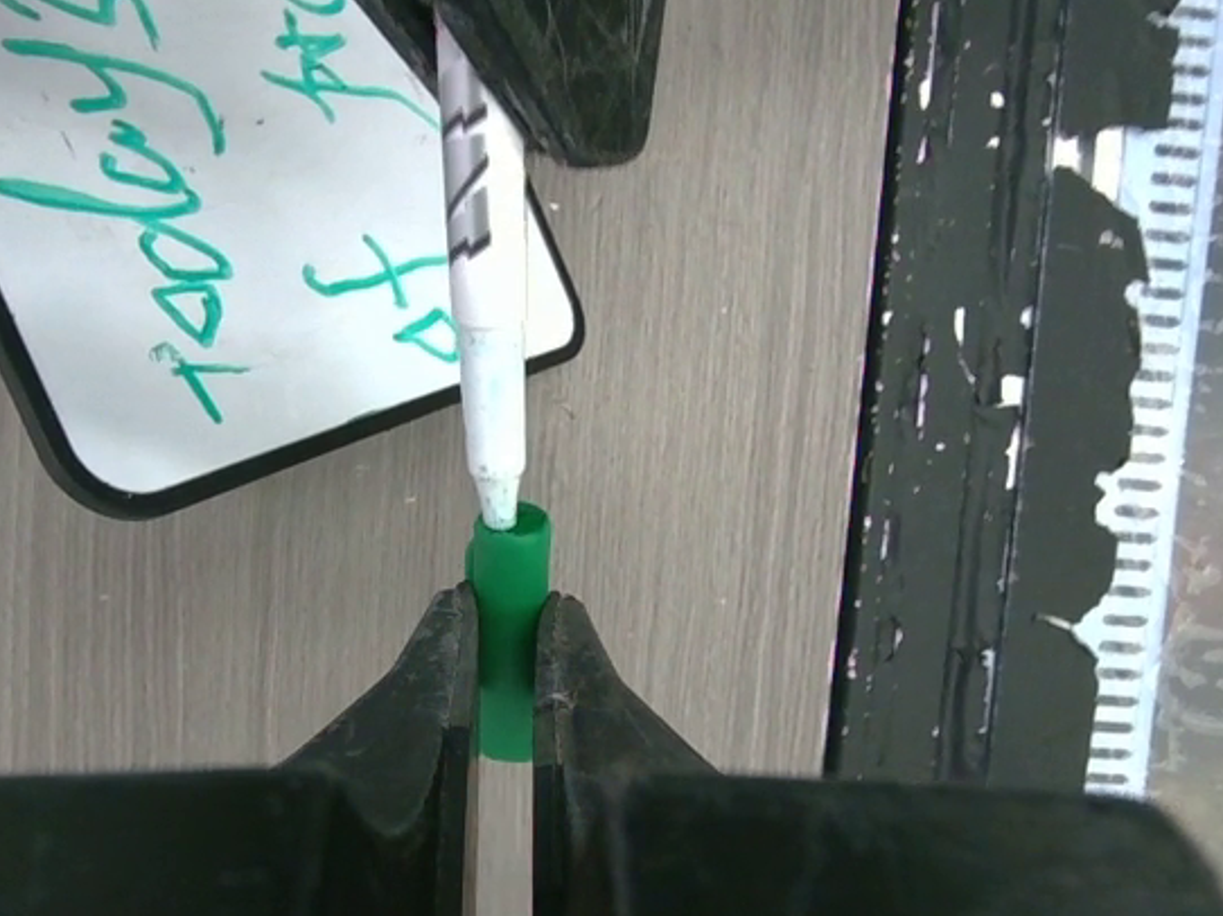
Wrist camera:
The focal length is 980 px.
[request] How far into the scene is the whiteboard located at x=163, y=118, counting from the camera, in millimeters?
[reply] 245mm from the camera.
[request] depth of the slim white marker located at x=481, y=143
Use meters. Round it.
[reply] Roughly 0.11m from the viewpoint.
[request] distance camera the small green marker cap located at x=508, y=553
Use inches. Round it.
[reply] Close to 5in.
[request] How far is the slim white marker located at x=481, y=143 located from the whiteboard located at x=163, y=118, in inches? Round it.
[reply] My estimate is 7in.
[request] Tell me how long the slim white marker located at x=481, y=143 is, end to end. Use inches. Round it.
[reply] I make the slim white marker located at x=481, y=143 about 2in.
